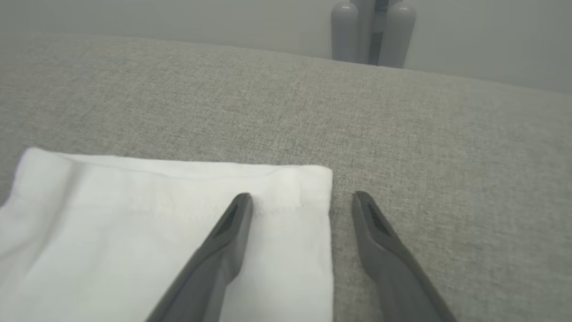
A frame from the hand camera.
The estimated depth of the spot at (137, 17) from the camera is 0.47m.
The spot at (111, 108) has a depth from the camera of 0.17m.
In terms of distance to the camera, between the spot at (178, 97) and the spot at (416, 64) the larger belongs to the spot at (416, 64).
